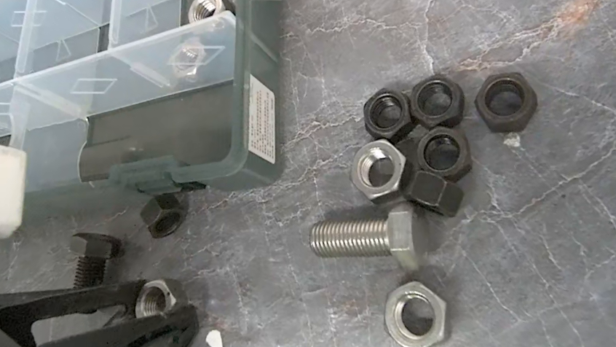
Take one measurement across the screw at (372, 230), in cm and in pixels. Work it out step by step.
Real span ≈ 4.8 cm
Edges: (317, 222), (425, 239)
Span in pixels = √((425 − 317)² + (239 − 222)²) = 109 px
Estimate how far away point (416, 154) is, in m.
0.21
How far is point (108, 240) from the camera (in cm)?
28.3
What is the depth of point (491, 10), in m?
0.22
